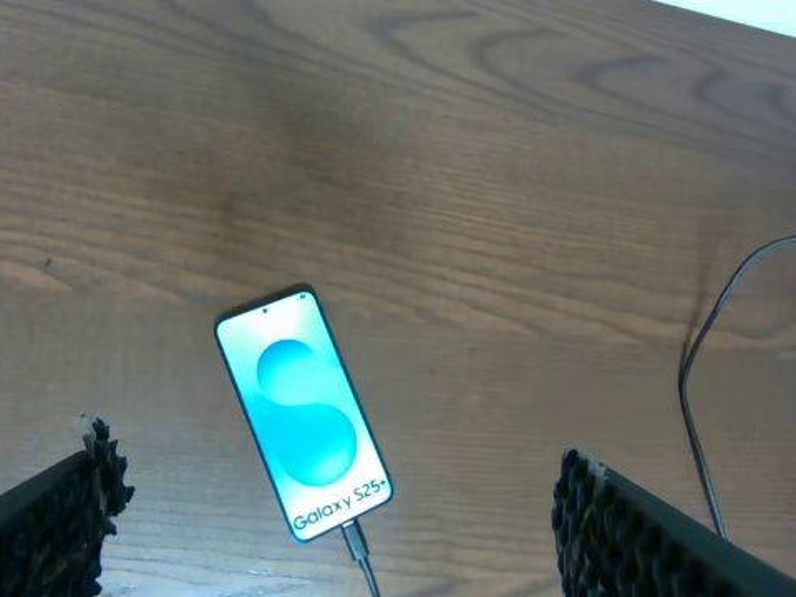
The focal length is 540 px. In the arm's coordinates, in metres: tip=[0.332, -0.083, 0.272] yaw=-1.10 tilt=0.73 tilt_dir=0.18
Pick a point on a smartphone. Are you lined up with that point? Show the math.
Smartphone: pixel (312, 433)
Spot straight below the gripper: (232, 445)
Offset right in the picture ≈ 0.052 m
Offset up in the picture ≈ 0.008 m
Picture right, in the arm's axes = (cos(yaw), sin(yaw)) = (cos(-1.10), sin(-1.10)) = (0.454, -0.891)
Picture up, in the arm's axes = (-sin(yaw), cos(yaw)) = (0.891, 0.454)
Move = offset right * picture right + offset up * picture up = 0.052 * (0.454, -0.891) + 0.008 * (0.891, 0.454) = (0.031, -0.043) m
New position = tip + move = (0.332, -0.083) + (0.031, -0.043) = (0.363, -0.126) m
Length of the move = sqrt(0.031^2 + (-0.043)^2) = 0.053 m
Lined up (within 0.02 m)? 0.053 >= 0.02, so no
